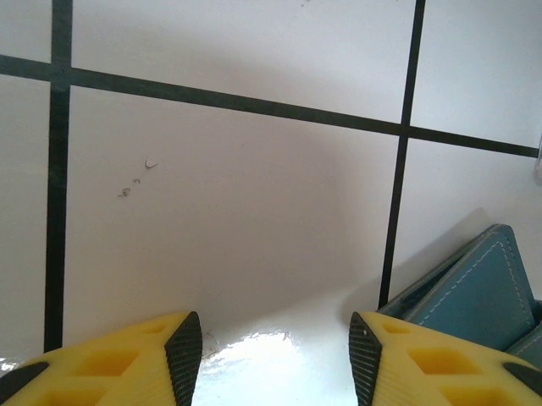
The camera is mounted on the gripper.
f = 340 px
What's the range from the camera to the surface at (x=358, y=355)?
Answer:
~8.6 cm
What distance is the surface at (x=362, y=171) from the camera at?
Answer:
~10.8 cm
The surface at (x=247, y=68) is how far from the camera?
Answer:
~9.0 cm
